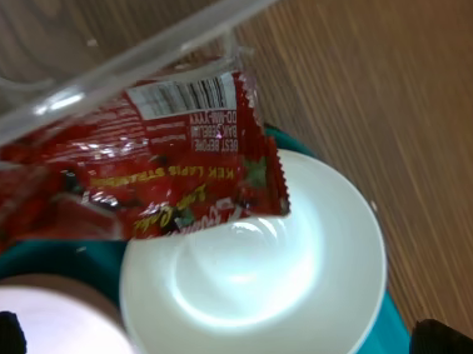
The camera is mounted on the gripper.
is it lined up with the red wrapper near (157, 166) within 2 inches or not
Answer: yes
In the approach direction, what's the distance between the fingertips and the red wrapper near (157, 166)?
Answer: 6.7 centimetres
